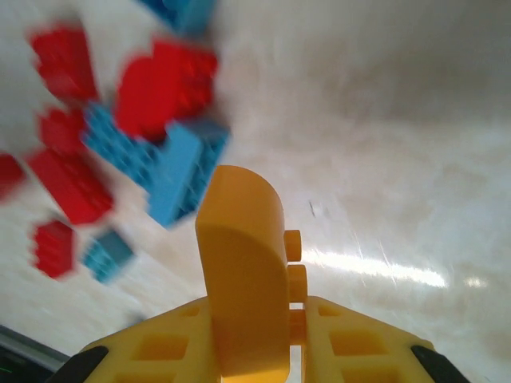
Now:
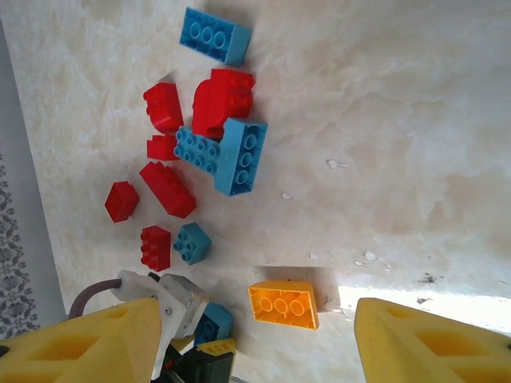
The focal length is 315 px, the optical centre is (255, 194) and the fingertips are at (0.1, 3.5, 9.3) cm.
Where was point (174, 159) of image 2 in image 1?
[82, 147]
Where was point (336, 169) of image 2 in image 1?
[320, 217]
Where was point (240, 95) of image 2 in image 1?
[195, 85]
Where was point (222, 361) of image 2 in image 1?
out of view
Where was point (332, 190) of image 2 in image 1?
[309, 240]
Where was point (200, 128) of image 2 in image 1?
[129, 123]
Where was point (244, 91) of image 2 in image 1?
[202, 79]
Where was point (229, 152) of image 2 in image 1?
[173, 170]
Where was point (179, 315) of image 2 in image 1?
out of view
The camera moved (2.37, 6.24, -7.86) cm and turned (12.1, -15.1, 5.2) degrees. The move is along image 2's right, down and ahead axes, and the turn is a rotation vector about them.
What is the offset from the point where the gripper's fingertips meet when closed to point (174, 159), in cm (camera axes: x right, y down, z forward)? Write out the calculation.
In image 1: (82, 147)
Lens distortion: small
Corrected for the turn = (82, 147) rotated by (-12.1, 15.1, -5.2) degrees = (179, 226)
Disparity in y = 226 - 159 = 67 px
Pixels from centre = 226 - 194 = 32 px
Depth = (focal length × move down - pixels from centre × move ahead) / disparity = (315 × 6.24 - 32 × (-7.86)) / 67 = (1965.6 - (-251.52)) / 67 = 2217.12 / 67 = 33.1 cm
Right of the camera ≈ -8.6 cm
Down from the camera ≈ -3.8 cm
Offset = (right, down, depth) - fingertips = (-8.6, -3.8, 33.1) - (0.1, 3.5, 9.3) = (-8.7, -7.3, 23.8) cm
Is that point where the fingertips would close? no
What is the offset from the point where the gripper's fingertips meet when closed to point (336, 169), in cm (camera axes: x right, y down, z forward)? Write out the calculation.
In image 1: (320, 217)
Lens distortion: small
Corrected for the turn = (320, 217) rotated by (-12.1, 15.1, -5.2) degrees = (424, 281)
Disparity in y = 281 - 169 = 112 px
Pixels from centre = 281 - 194 = 87 px
Depth = (focal length × move down - pixels from centre × move ahead) / disparity = (315 × 6.24 - 87 × (-7.86)) / 112 = (1965.6 - (-683.82)) / 112 = 2649.42 / 112 = 23.7 cm
Right of the camera = (x - centre x) × depth / focal length = (336 - 255) × 23.7 / 315 = 6.1 cm
Down from the camera = (y - centre y) × depth / focal length = (169 - 194) × 23.7 / 315 = -1.9 cm
Offset = (right, down, depth) - fingertips = (6.1, -1.9, 23.7) - (0.1, 3.5, 9.3) = (6.0, -5.4, 14.4) cm
Is that point where the fingertips would close? no
